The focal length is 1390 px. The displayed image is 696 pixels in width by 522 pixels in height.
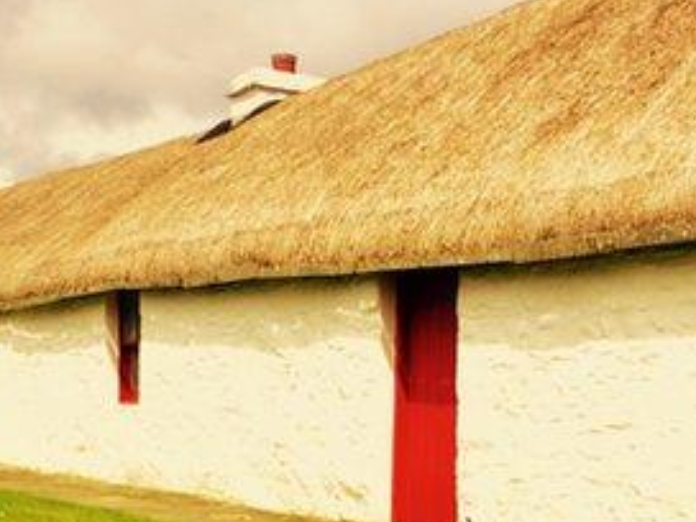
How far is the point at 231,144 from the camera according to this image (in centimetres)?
1919

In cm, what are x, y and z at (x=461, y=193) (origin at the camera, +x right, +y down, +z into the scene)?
(96, -57, 1178)

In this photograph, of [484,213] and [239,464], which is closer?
[484,213]

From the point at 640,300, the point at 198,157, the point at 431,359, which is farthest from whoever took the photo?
the point at 198,157

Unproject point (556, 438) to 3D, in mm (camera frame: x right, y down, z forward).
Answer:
(1633, 1392, 10841)

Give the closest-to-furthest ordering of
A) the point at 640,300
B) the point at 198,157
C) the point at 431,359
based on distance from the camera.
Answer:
the point at 640,300 < the point at 431,359 < the point at 198,157

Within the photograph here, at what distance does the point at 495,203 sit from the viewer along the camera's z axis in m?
11.2

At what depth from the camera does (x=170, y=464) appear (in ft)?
53.4

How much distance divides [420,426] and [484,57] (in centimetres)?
441

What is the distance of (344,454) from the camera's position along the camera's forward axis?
1327 cm

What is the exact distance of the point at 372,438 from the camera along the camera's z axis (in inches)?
512

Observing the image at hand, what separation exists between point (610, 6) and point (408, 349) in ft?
13.3

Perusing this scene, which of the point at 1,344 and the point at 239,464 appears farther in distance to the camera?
the point at 1,344

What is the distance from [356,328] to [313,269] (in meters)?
0.69

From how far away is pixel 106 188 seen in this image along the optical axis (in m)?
22.8

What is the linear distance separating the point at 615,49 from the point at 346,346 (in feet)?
12.2

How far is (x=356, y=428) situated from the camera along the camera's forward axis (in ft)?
43.1

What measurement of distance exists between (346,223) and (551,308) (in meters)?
2.64

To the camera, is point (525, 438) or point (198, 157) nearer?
point (525, 438)

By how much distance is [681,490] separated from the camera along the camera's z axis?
379 inches

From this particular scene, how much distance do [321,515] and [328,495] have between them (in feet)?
0.78

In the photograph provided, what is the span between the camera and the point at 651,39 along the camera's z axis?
12.1 m

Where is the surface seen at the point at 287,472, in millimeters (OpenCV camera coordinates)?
(-608, 2135, 14024)
